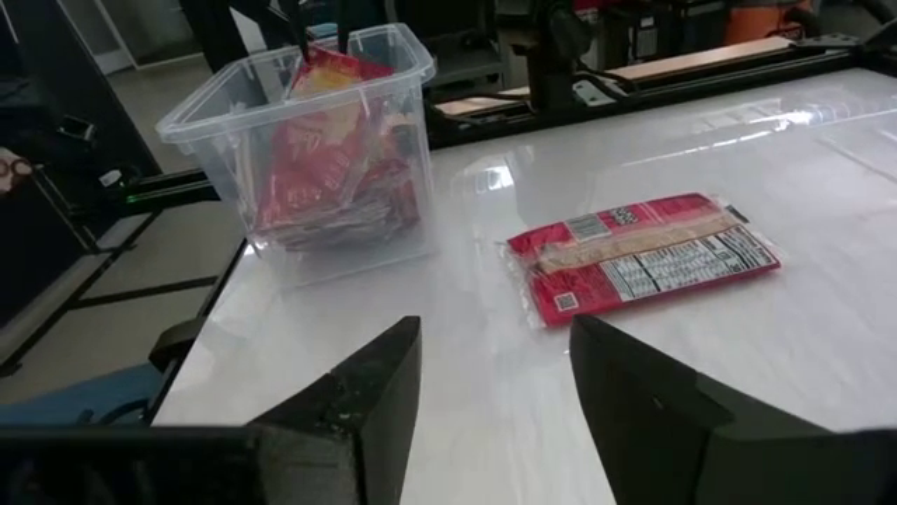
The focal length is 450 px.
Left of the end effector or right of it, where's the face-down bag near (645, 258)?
right
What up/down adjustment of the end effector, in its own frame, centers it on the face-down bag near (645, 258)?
down: 57 millimeters
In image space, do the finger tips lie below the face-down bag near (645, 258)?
yes
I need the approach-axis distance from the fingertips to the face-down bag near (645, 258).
196 millimeters
